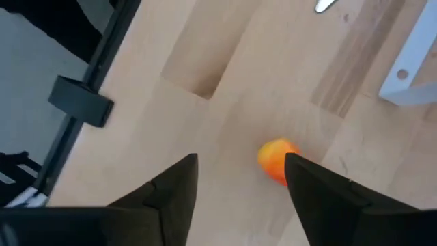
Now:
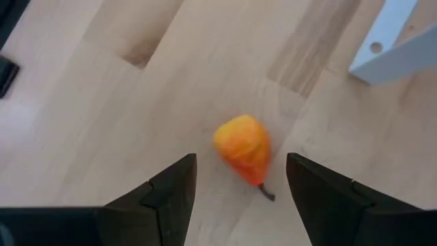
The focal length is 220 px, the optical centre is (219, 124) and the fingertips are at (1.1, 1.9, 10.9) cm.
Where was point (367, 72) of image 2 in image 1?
[395, 96]
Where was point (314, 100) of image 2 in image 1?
[350, 120]
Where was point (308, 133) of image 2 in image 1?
[346, 146]
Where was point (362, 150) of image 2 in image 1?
[393, 159]
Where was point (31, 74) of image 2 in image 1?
[122, 106]
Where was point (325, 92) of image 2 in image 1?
[359, 113]
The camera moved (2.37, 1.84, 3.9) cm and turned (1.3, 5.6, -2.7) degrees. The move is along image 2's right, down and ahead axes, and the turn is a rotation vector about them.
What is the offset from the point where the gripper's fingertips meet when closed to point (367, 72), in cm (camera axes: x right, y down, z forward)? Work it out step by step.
In image 1: (395, 96)
Lens distortion: small
With the camera's turn undone = (395, 96) rotated by (-1.3, -5.6, 2.7) degrees = (363, 110)
Shift in y = 110 - 72 = 38 px
Pixels from centre = 110 - 124 = -14 px
Depth = (focal length · move down - pixels from centre · move ahead) / shift = (220 · 1.84 - (-14) · 3.9) / 38 = (404.8 - (-54.6)) / 38 = 459.4 / 38 = 12.1 cm
Right of the camera ≈ 8.3 cm
Down from the camera ≈ -2.9 cm
Offset = (right, down, depth) - fingertips = (8.3, -2.9, 12.1) - (1.1, 1.9, 10.9) = (7.2, -4.8, 1.2) cm
Would the fingertips close on that exact spot? no
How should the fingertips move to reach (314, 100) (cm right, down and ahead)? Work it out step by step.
In image 1: (350, 120)
Lens distortion: small
With the camera's turn undone = (350, 120) rotated by (-1.3, -5.6, 2.7) degrees = (322, 130)
Shift in y = 130 - 100 = 30 px
Pixels from centre = 130 - 124 = 6 px
Depth = (focal length · move down - pixels from centre · move ahead) / shift = (220 · 1.84 - 6 · 3.9) / 30 = (404.8 - 23.4) / 30 = 381.4 / 30 = 12.7 cm
Right of the camera = (x - centre x) · depth / focal length = (314 - 219) · 12.7 / 220 = 5.5 cm
Down from the camera = (y - centre y) · depth / focal length = (100 - 124) · 12.7 / 220 = -1.4 cm
Offset = (right, down, depth) - fingertips = (5.5, -1.4, 12.7) - (1.1, 1.9, 10.9) = (4.4, -3.3, 1.8) cm
Would the fingertips close on that exact spot? no
